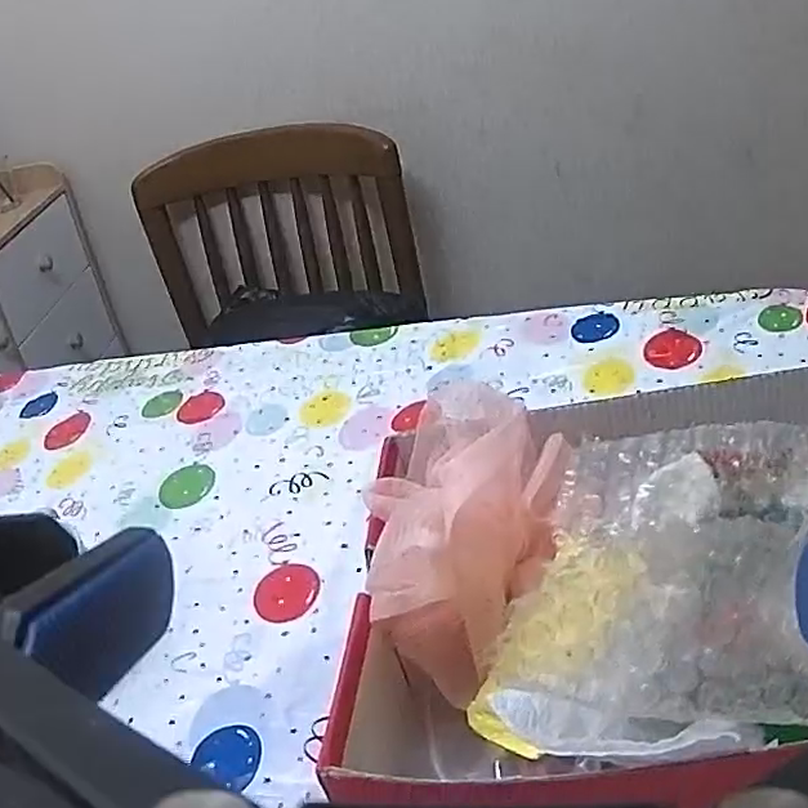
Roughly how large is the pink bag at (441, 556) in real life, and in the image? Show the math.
True size: about 11.0 cm
Endpoints: (393, 644), (522, 408)
Size in pixels = sqrt((522 - 393)^2 + (644 - 408)^2) = 269 px
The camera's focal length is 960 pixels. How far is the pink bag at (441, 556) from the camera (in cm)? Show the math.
Distance from the camera = focal length * true size / size in pixels = 960 * 11.0 / 269 = 39.3 cm
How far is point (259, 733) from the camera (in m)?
0.442
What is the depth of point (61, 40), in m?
1.357
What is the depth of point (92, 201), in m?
1.476
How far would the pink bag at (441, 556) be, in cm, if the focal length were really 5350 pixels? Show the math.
Distance from the camera = focal length * true size / size in pixels = 5350 * 11.0 / 269 = 218.8 cm
